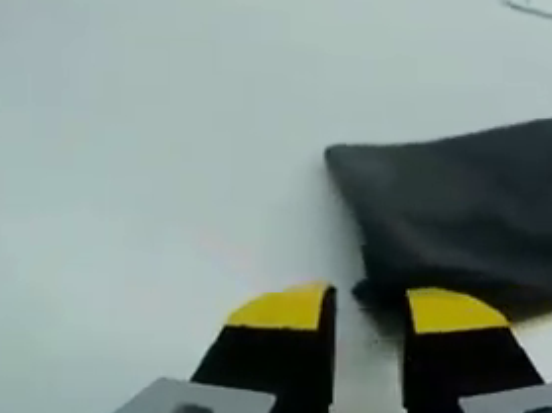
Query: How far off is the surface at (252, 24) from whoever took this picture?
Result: ~29.9 cm.
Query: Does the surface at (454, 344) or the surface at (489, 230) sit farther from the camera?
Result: The surface at (489, 230).
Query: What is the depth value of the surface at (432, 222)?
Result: ~16.6 cm.
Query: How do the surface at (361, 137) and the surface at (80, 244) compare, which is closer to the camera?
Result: The surface at (80, 244).
